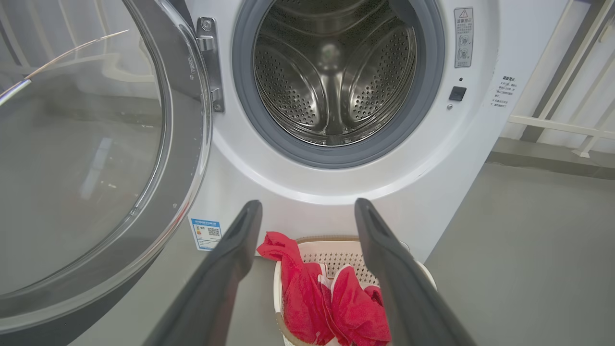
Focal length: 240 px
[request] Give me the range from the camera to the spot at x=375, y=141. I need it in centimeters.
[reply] 46.0cm
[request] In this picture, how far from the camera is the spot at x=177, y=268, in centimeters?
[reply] 56.9cm
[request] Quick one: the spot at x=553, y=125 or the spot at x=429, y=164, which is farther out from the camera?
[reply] the spot at x=553, y=125
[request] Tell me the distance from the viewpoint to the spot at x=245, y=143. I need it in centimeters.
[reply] 45.6cm
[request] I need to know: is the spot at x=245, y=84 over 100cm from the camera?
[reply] no
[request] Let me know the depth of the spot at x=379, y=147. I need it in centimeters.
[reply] 46.0cm
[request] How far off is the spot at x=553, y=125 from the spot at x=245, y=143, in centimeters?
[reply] 157.3cm
